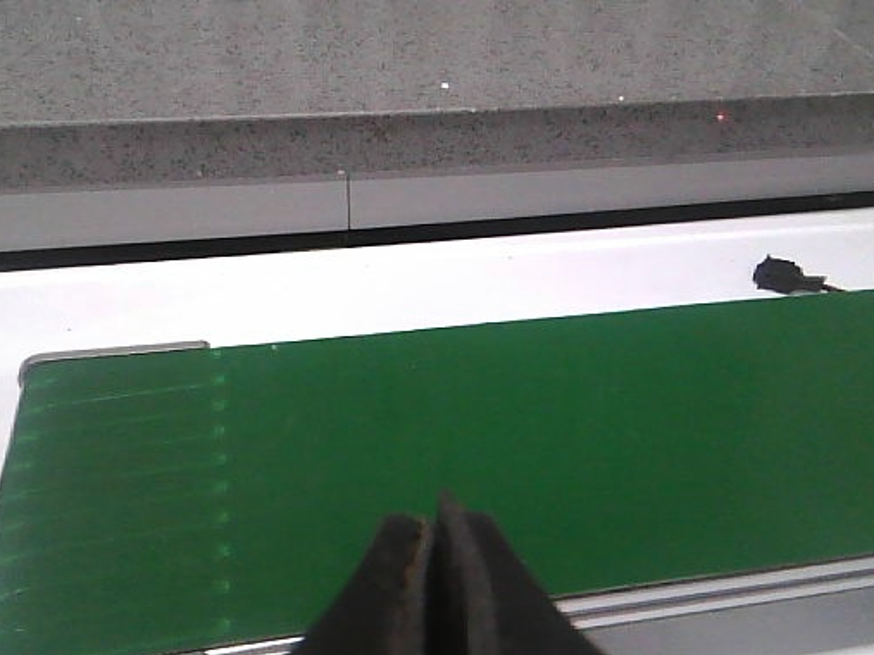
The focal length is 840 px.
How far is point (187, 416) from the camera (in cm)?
35.2
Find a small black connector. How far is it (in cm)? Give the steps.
Pixel: (778, 274)
Endpoints: (756, 270), (840, 288)
Size in the image = sqrt((840 - 756)^2 + (288 - 270)^2) = 86 px
True size: about 5.5 cm
Distance from the camera = focal length * true size / size in the image = 840 * 5.5 / 86 = 53.7 cm
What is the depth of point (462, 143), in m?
0.52
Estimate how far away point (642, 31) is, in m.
0.60
